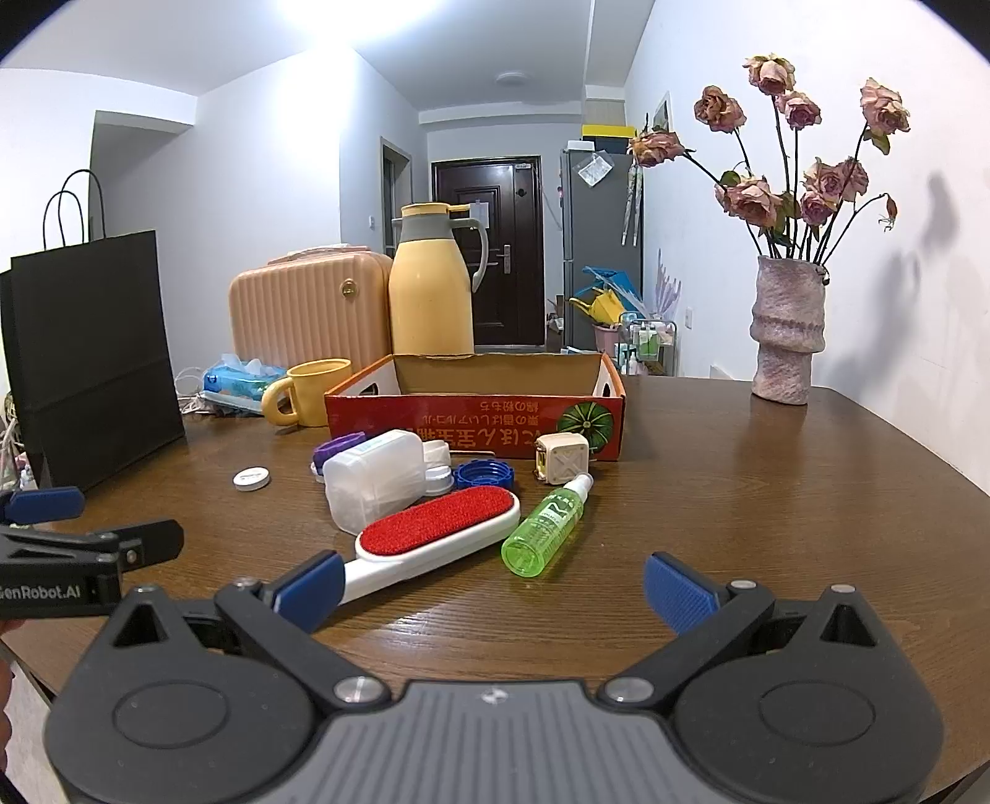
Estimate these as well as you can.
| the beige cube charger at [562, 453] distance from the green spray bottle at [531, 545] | 14.1 cm. |
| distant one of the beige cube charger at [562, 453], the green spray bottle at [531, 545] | The beige cube charger. |
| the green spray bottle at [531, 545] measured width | 3.0 cm. |
